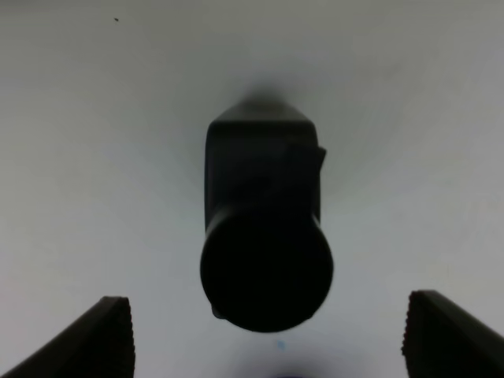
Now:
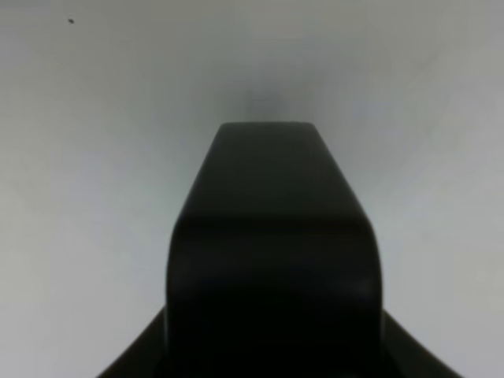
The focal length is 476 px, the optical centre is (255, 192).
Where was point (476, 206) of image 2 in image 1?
[425, 184]
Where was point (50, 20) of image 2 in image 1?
[97, 17]
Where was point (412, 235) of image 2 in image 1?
[374, 207]
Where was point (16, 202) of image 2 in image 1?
[53, 163]
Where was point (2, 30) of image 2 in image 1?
[59, 22]
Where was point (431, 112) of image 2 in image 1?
[389, 104]
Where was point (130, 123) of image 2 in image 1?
[152, 101]
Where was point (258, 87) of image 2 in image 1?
[254, 78]
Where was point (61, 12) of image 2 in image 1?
[106, 12]
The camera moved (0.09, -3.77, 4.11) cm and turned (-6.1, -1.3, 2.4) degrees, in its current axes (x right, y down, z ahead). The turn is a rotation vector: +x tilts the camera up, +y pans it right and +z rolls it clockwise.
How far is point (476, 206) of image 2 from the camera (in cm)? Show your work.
Match in image 1: (425, 184)
Lens distortion: small
Corrected for the turn = (425, 184) rotated by (6.1, 1.3, -2.4) degrees = (437, 125)
Disparity in y = 125 - 206 = -81 px
Pixels from centre = 125 - 192 = -67 px
Depth = (focal length × move down - pixels from centre × move ahead) / disparity = (476 × (-3.77) - (-67) × 4.11) / (-81) = (-1794.52 - (-275.37)) / (-81) = -1519.15 / (-81) = 18.8 cm
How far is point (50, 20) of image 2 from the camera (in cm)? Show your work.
Match in image 1: (97, 17)
Lens distortion: small
Corrected for the turn = (97, 17) rotated by (6.1, 1.3, -2.4) degrees = (93, -35)
Disparity in y = -35 - 20 = -55 px
Pixels from centre = -35 - 192 = -227 px
Depth = (focal length × move down - pixels from centre × move ahead) / disparity = (476 × (-3.77) - (-227) × 4.11) / (-55) = (-1794.52 - (-932.97)) / (-55) = -861.55 / (-55) = 15.7 cm
